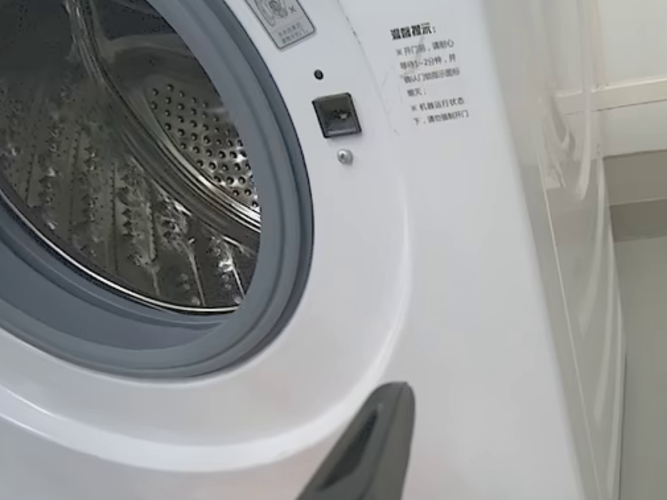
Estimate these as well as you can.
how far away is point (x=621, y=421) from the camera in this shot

27.2in from the camera.

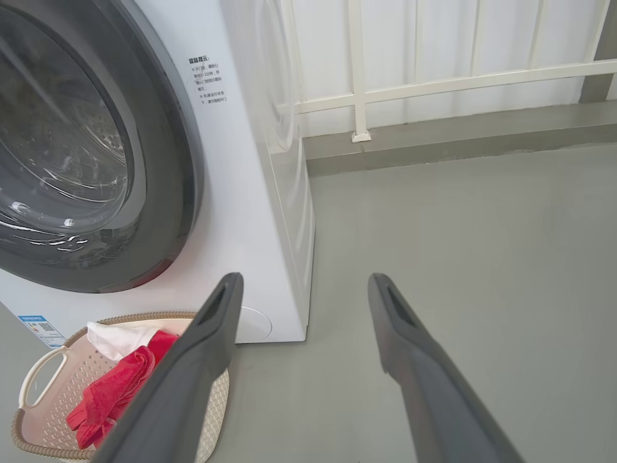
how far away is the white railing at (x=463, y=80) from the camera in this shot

46.7in from the camera.

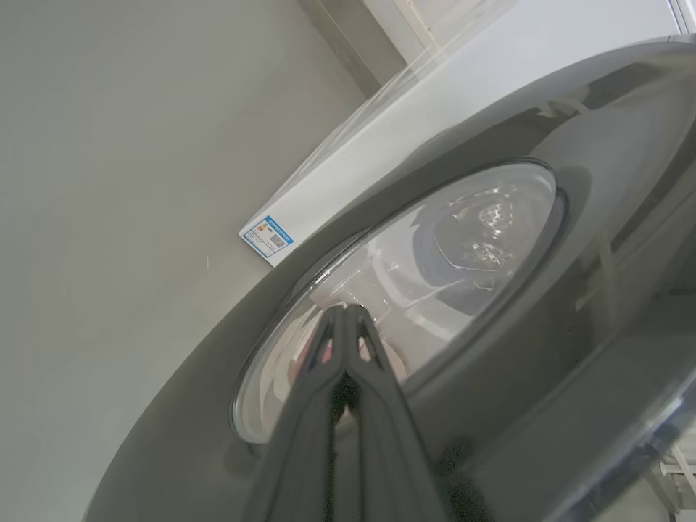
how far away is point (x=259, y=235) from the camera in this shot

26.4in from the camera.

